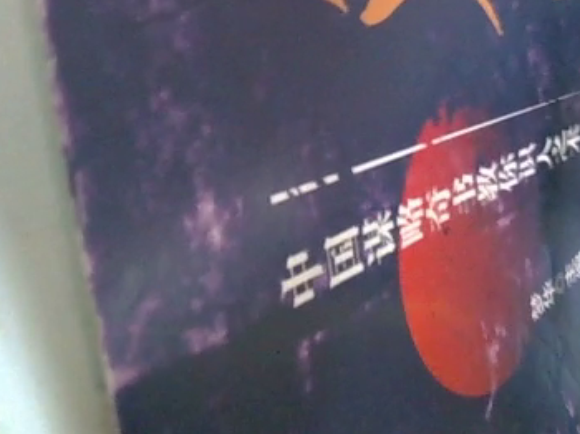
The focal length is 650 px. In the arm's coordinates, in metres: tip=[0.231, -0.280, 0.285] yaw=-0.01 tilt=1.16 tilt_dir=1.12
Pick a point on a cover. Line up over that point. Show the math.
Cover: pixel (408, 0)
Spot straight below the gripper: (378, 367)
Error right in the picture ~ -0.025 m, after correcting for the viewing angle (in raw pixels, the point is right of the landing spot)
Error up in the picture ~ 0.034 m
Picture right, in the arm's axes = (cos(yaw), sin(yaw)) = (cos(-0.01), sin(-0.01)) = (1.000, -0.010)
Picture up, in the arm's axes = (-sin(yaw), cos(yaw)) = (0.010, 1.000)
Move = error right * picture right + error up * picture up = -0.025 * (1.000, -0.010) + 0.034 * (0.010, 1.000) = (-0.025, 0.034) m
Target = tip + move = (0.231, -0.280) + (-0.025, 0.034) = (0.206, -0.246) m
Distance to move = sqrt((-0.025)**2 + 0.034**2) = 0.042 m
Lined up before the move (within 0.02 m)? 0.042 >= 0.02, so no
